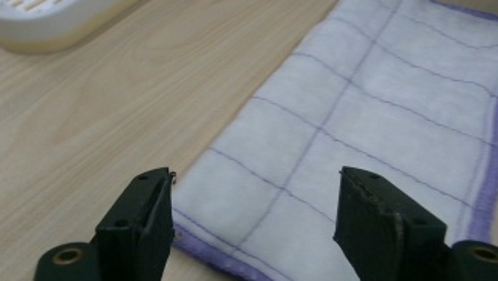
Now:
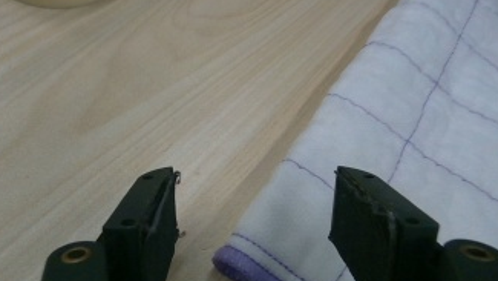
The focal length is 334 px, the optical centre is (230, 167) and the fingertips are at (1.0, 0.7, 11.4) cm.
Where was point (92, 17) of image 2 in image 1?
[68, 59]
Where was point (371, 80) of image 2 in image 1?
[288, 83]
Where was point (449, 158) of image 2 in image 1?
[357, 140]
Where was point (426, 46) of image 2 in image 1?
[338, 52]
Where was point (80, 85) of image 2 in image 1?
[56, 109]
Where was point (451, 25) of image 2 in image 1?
[365, 33]
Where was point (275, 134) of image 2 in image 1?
[210, 133]
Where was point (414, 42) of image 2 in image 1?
[327, 49]
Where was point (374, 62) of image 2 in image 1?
[292, 68]
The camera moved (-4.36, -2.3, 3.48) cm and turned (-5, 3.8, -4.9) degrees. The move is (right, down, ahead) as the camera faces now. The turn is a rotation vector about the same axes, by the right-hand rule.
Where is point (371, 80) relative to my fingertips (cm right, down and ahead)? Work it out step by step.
Match in image 1: (288, 83)
Lens distortion: small
Without the rotation = (288, 83) rotated by (5, -3.8, 4.9) degrees = (275, 57)
Shift in x = 275 - 371 = -96 px
Pixels from centre = 275 - 230 = 45 px
Depth = (focal length × move right - pixels from centre × move ahead) / shift = (334 × (-4.36) - 45 × 3.48) / (-96) = (-1456.24 - 156.6) / (-96) = -1612.84 / (-96) = 16.8 cm
Right of the camera = (x - centre x) × depth / focal length = (371 - 230) × 16.8 / 334 = 7.1 cm
Down from the camera = (y - centre y) × depth / focal length = (80 - 167) × 16.8 / 334 = -4.4 cm
Offset = (right, down, depth) - fingertips = (7.1, -4.4, 16.8) - (1.0, 0.7, 11.4) = (6.1, -5.1, 5.4) cm
Between the fingers? no
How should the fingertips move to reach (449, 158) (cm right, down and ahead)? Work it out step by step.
Match in image 1: (357, 140)
Lens distortion: small
Without the rotation = (357, 140) rotated by (5, -3.8, 4.9) degrees = (336, 121)
Shift in x = 336 - 449 = -113 px
Pixels from centre = 336 - 230 = 106 px
Depth = (focal length × move right - pixels from centre × move ahead) / shift = (334 × (-4.36) - 106 × 3.48) / (-113) = (-1456.24 - 368.88) / (-113) = -1825.12 / (-113) = 16.2 cm
Right of the camera ≈ 10.8 cm
Down from the camera ≈ -0.4 cm
Offset = (right, down, depth) - fingertips = (10.8, -0.4, 16.2) - (1.0, 0.7, 11.4) = (9.8, -1.1, 4.8) cm
Between the fingers? no
